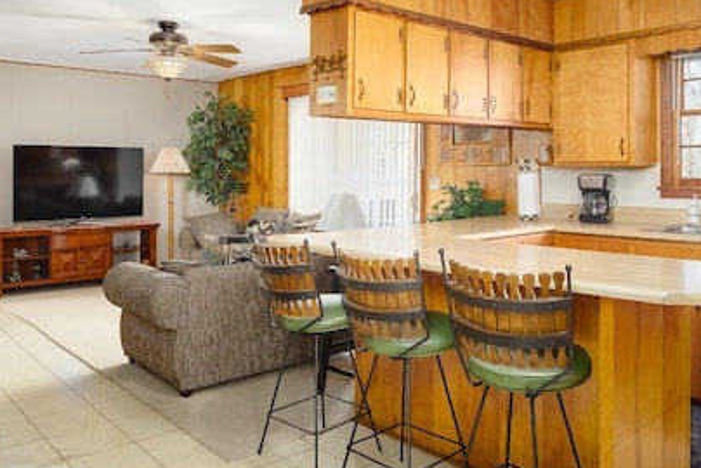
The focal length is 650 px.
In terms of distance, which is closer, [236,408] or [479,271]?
[479,271]

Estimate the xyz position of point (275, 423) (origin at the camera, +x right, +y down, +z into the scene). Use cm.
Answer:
(-39, 97, 341)

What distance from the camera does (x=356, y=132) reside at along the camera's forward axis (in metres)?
6.60

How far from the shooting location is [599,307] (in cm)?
230

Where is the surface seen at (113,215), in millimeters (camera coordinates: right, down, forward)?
(-2820, -222, 7619)

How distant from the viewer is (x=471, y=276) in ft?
6.95

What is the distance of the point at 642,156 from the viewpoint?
432cm

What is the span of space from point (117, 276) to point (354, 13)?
224 cm

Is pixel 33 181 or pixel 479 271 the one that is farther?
pixel 33 181

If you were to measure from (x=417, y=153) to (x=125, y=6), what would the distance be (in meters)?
2.76

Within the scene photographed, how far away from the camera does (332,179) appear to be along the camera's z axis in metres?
6.96

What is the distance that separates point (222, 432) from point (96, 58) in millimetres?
4914

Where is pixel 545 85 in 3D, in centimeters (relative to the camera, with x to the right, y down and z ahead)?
(139, -106, 459)

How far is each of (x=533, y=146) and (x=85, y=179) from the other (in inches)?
200

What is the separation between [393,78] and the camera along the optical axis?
3514mm

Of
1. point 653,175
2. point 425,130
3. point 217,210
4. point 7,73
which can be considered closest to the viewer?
point 653,175

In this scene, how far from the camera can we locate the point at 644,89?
4.31 metres

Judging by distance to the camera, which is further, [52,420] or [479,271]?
[52,420]

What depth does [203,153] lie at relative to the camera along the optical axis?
312 inches

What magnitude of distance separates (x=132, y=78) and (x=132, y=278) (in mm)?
4616

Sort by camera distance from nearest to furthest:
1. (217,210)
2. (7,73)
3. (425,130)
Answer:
1. (425,130)
2. (7,73)
3. (217,210)

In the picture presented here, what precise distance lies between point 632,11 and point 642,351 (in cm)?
271

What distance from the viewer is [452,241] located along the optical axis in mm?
3409
